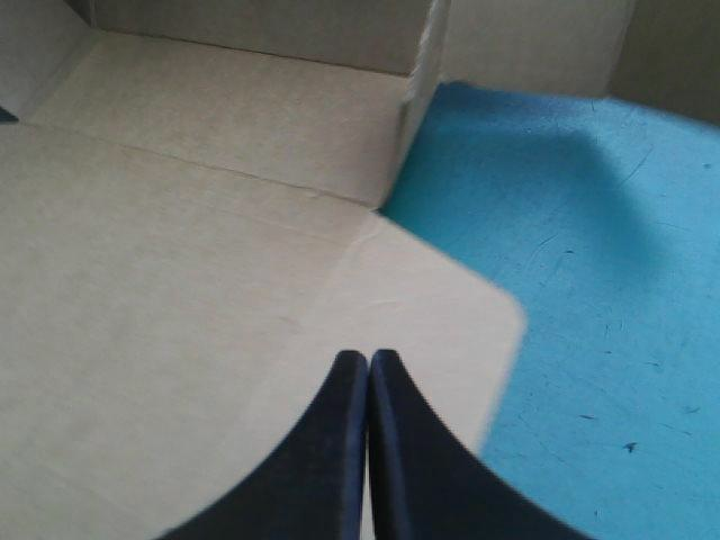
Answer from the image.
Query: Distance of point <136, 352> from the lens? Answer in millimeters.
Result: Around 276 millimeters.
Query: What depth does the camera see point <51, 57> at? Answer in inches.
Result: I'd say 16.8 inches.
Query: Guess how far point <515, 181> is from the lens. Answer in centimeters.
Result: 33.2 centimeters from the camera.
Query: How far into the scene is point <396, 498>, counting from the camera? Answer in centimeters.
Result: 6.8 centimeters from the camera.
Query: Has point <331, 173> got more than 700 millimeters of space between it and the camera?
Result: no
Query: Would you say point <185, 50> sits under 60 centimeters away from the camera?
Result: yes
